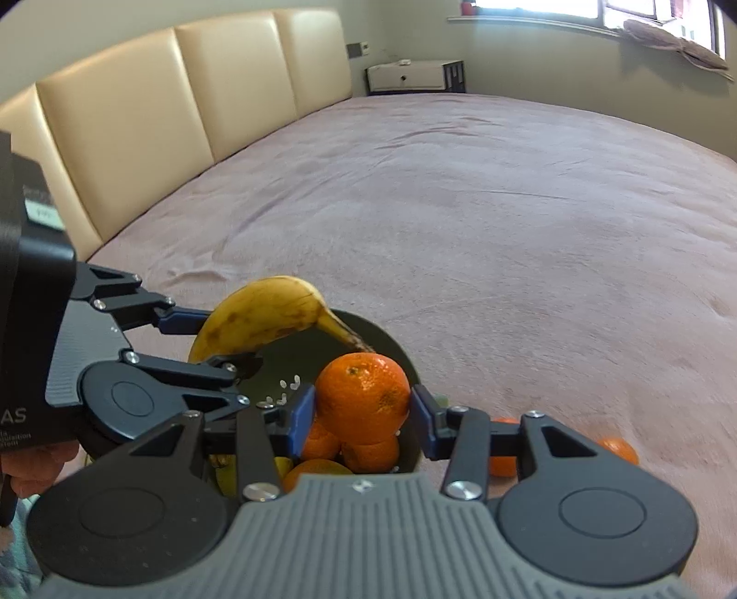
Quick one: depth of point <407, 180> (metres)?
Roughly 0.644 m.

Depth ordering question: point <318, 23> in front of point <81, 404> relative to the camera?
No.

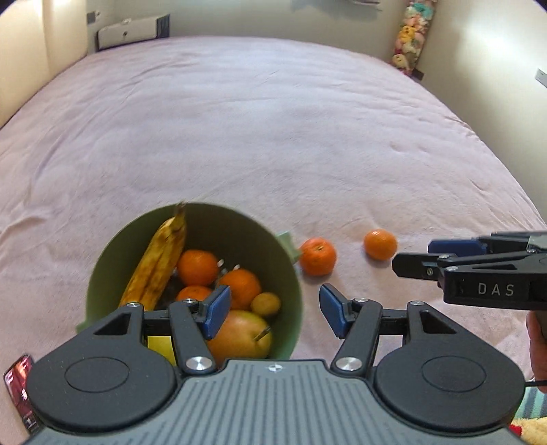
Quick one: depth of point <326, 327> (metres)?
Roughly 0.271 m.

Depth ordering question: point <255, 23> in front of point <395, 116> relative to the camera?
No.

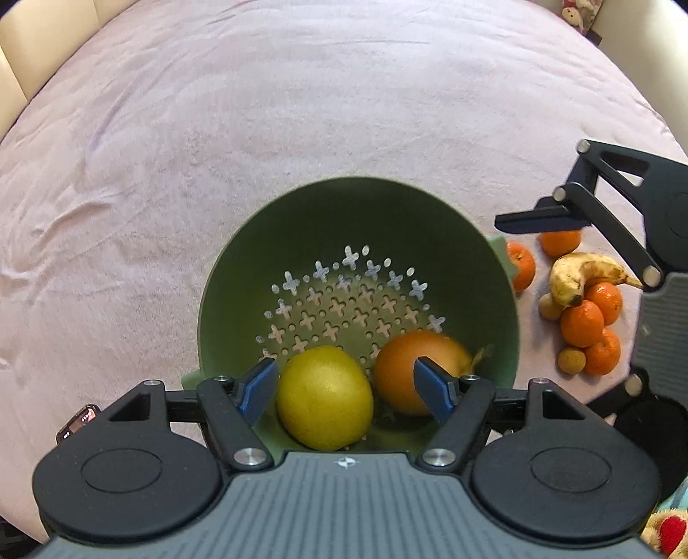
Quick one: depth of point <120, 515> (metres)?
Roughly 0.034 m.

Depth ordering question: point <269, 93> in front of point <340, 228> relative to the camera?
No.

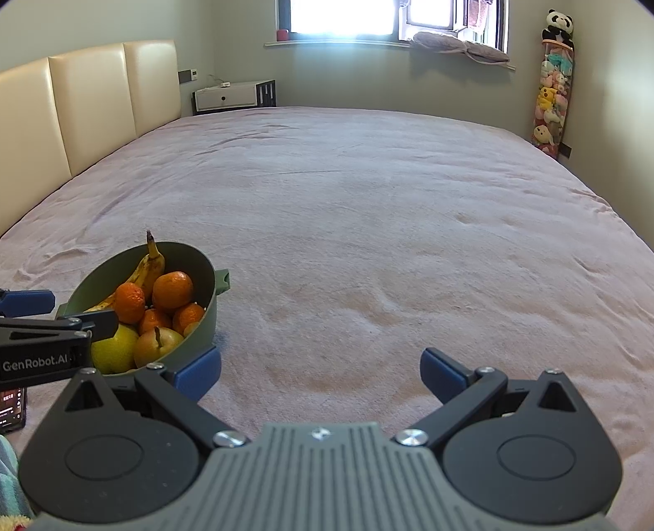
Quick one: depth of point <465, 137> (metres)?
Roughly 1.100 m.

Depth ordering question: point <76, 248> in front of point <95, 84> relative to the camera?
Yes.

